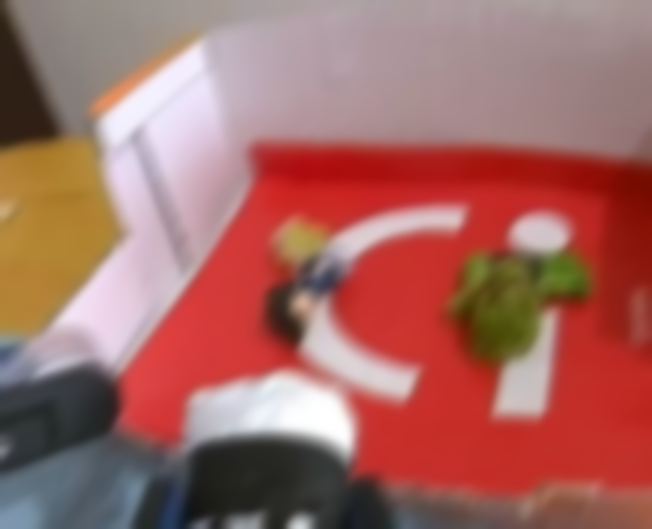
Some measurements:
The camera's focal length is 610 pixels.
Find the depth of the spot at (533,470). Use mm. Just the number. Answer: 201
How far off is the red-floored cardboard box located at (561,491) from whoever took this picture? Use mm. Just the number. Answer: 141
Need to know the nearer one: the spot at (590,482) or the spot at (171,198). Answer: spot at (590,482)
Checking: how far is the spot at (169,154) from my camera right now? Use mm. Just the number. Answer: 318
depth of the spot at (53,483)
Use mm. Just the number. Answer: 238
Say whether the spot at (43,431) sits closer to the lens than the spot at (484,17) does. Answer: yep
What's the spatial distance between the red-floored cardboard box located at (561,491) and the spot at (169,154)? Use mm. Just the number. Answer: 257
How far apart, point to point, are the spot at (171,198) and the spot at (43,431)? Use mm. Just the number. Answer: 213
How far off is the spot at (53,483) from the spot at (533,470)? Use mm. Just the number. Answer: 200
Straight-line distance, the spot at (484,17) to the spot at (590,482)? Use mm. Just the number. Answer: 219
